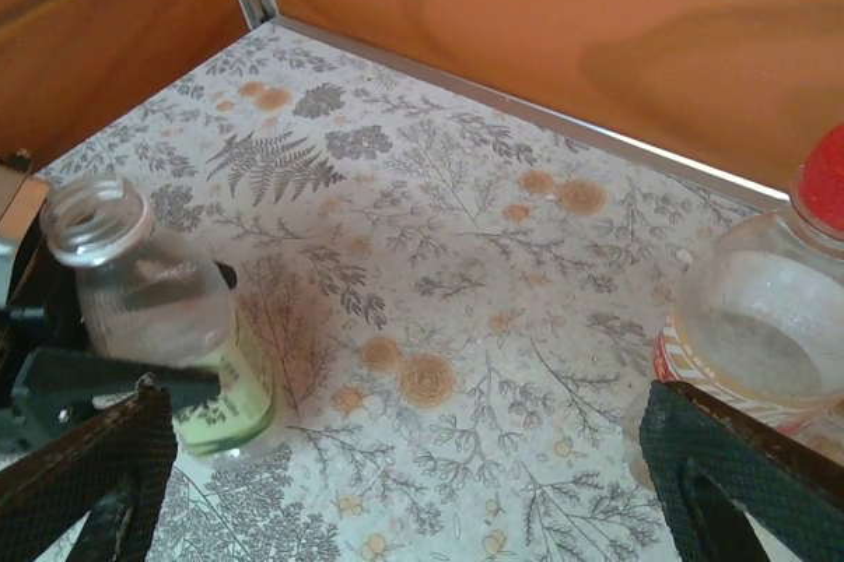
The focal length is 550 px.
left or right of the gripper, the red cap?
right

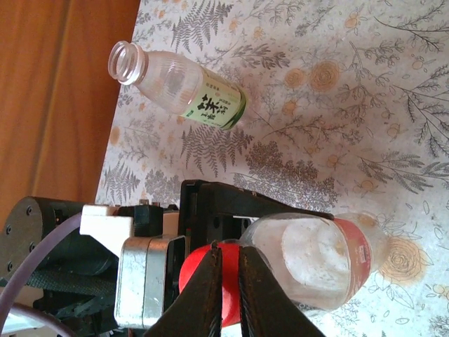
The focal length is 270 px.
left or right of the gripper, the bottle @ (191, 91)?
left

